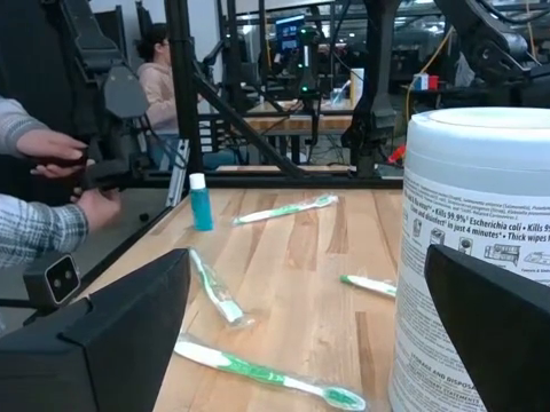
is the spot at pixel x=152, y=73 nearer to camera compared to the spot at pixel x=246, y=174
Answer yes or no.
No
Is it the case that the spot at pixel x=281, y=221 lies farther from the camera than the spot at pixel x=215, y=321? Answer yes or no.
Yes
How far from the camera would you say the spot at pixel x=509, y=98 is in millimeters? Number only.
503
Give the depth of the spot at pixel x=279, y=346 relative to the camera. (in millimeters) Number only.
346
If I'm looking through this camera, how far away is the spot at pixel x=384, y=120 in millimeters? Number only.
708
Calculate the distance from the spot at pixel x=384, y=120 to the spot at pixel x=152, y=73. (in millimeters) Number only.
1685
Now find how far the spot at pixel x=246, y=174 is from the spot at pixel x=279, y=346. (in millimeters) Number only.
558
